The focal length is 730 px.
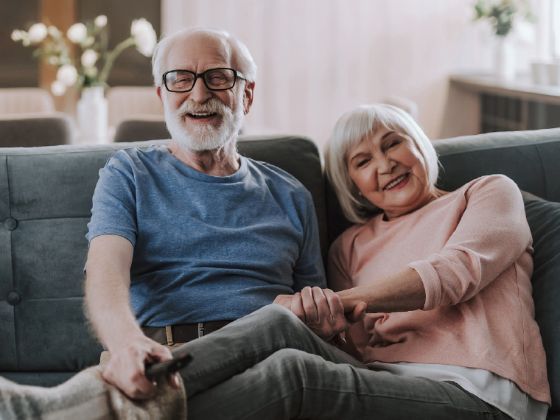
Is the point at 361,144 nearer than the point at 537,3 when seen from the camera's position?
Yes

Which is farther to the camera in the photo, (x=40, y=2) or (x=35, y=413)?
(x=40, y=2)

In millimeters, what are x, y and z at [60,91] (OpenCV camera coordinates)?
(-951, -513, 3086)

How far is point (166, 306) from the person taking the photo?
1.46 m

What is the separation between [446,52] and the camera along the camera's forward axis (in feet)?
16.0

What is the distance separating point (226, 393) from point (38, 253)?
634 millimetres

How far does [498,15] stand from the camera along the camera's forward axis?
4.33 m

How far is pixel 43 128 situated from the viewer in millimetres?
2426

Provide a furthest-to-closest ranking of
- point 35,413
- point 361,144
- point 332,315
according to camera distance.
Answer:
point 361,144 → point 332,315 → point 35,413

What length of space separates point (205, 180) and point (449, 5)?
372 centimetres

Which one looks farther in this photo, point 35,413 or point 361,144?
point 361,144

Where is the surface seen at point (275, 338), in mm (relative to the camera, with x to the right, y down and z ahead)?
(-8, 222, 1261)

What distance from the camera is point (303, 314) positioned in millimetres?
1392

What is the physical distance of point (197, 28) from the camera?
160 centimetres

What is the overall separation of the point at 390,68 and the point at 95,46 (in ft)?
6.27

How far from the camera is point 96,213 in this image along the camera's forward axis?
1.43 meters

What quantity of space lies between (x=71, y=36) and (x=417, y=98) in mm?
2635

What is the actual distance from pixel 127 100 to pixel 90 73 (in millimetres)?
621

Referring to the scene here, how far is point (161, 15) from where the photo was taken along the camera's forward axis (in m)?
4.44

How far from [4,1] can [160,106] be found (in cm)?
142

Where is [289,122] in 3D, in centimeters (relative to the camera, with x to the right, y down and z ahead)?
(6, -57, 480)

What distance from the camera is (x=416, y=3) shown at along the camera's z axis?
4.80 m

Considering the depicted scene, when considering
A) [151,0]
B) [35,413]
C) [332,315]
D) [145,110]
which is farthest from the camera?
[151,0]
